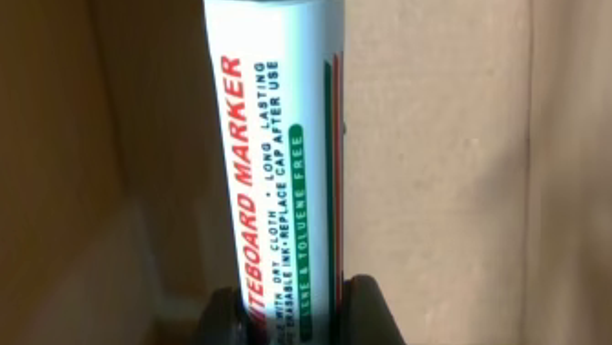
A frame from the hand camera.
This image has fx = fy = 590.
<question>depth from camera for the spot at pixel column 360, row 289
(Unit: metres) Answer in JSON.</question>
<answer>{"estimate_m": 0.083}</answer>
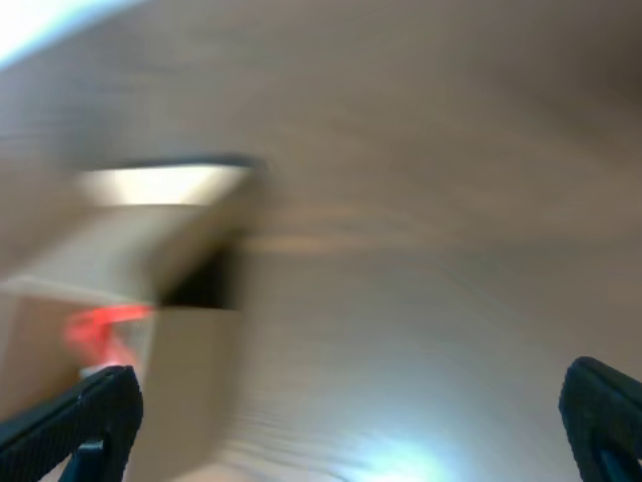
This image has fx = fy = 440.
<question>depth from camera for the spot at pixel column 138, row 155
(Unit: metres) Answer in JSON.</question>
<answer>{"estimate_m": 0.494}</answer>
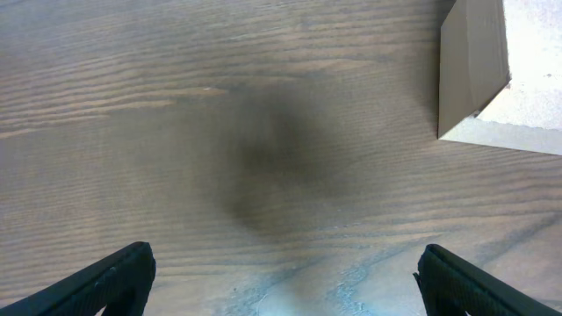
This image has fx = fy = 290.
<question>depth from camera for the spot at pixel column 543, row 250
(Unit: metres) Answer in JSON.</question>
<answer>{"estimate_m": 0.240}</answer>
